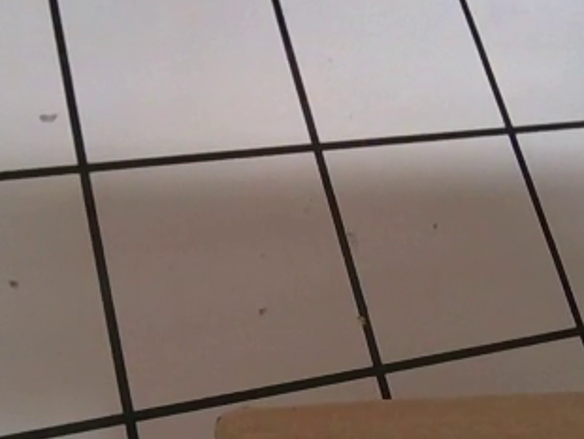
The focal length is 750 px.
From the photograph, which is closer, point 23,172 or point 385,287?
point 23,172

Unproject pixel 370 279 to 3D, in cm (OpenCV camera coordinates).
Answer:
(3.2, 2.5, 30.9)

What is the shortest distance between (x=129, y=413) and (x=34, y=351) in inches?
1.58

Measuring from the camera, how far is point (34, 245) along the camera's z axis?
27.4 cm

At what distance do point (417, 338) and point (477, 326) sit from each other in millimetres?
29

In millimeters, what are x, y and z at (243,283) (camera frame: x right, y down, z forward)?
(-19, 25, 292)

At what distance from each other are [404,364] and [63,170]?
0.508 ft

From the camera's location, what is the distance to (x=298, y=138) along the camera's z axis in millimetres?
328

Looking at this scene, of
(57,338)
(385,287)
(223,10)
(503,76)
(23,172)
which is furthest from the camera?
(503,76)

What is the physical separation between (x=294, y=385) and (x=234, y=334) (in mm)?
30

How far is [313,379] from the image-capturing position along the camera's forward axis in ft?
0.93

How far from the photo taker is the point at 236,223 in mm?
302

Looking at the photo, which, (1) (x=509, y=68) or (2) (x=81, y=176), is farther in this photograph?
(1) (x=509, y=68)

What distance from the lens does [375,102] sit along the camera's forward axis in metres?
0.35

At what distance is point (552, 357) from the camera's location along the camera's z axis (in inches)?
12.53

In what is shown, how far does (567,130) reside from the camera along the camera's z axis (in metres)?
0.37

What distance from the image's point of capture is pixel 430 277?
12.49 inches

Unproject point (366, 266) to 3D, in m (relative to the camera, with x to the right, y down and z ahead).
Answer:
(0.031, 0.020, 0.311)

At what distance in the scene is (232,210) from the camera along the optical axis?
30.4 centimetres

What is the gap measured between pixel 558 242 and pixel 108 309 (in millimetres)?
204

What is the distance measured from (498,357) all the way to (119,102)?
0.19 metres

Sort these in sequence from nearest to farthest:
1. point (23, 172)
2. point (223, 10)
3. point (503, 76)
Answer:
point (23, 172)
point (223, 10)
point (503, 76)

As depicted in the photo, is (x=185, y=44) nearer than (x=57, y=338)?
No
